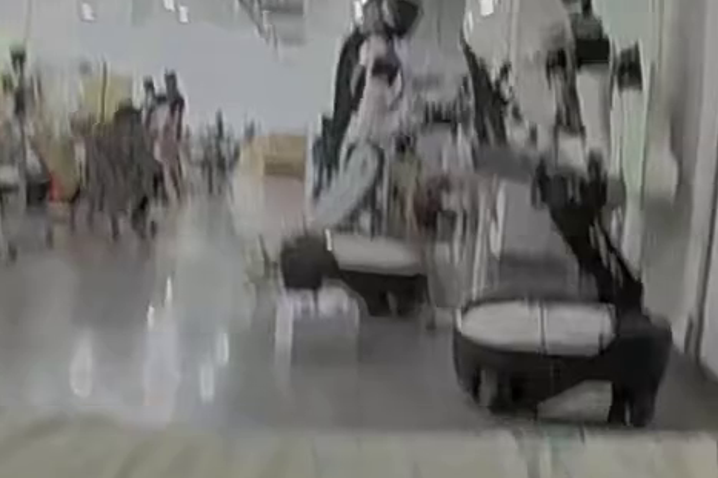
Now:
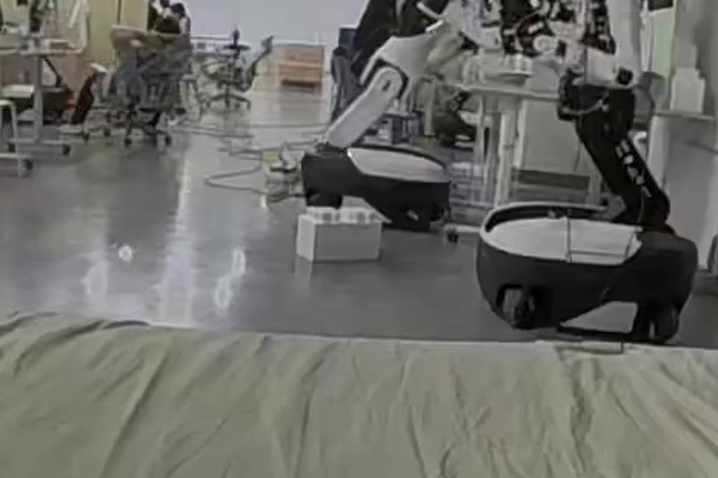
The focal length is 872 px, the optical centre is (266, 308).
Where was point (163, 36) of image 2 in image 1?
[144, 121]
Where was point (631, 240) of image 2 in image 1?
[604, 326]
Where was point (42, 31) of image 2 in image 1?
[26, 116]
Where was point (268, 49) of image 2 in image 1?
[250, 136]
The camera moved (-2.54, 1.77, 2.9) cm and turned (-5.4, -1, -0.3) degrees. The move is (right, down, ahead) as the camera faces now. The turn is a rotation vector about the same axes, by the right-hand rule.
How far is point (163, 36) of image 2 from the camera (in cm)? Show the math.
In image 1: (144, 121)
Lens distortion: too large to triangulate
Depth ≈ 670.2 cm
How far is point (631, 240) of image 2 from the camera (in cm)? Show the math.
In image 1: (604, 326)
Lens distortion: too large to triangulate
Depth ≈ 260.2 cm
